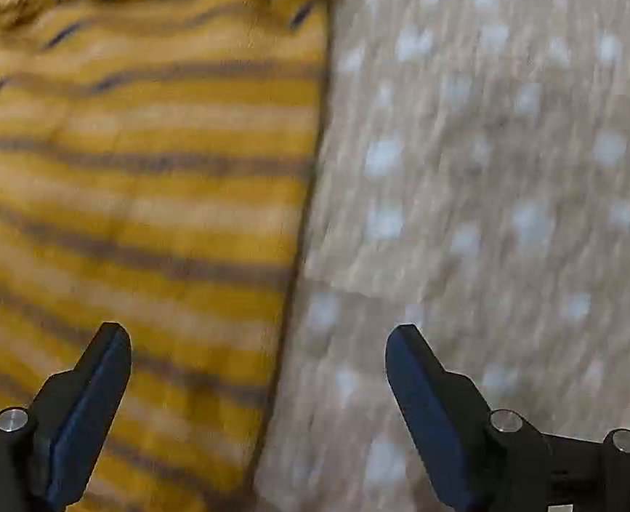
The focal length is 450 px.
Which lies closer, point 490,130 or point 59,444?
point 59,444

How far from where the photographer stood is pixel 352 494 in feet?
0.490

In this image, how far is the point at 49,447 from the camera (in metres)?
0.065

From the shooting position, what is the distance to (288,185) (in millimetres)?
164

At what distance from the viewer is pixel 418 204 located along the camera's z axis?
0.539 feet

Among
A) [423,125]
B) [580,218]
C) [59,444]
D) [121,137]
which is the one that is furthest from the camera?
[121,137]

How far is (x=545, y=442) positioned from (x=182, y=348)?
0.435 feet

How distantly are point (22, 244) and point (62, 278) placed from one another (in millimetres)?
37

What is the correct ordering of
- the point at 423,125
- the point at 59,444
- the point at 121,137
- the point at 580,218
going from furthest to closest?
the point at 121,137 → the point at 423,125 → the point at 580,218 → the point at 59,444

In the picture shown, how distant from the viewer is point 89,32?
0.667 ft

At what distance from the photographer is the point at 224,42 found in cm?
17.9

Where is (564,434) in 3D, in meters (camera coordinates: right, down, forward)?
(0.091, 0.065, 0.134)

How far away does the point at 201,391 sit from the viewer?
0.523 feet

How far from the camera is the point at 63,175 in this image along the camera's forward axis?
7.50 inches

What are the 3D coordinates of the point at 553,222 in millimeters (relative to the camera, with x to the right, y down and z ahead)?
(90, -10, 150)

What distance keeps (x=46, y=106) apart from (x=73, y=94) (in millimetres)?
17

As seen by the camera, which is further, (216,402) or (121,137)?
(121,137)

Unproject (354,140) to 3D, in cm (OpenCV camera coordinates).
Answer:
(1.7, -4.6, 17.5)

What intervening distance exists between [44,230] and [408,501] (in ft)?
0.656

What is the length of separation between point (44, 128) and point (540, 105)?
23.9cm

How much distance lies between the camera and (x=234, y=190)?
0.166m

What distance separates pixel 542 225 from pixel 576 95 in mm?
60

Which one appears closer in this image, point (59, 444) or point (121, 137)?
point (59, 444)
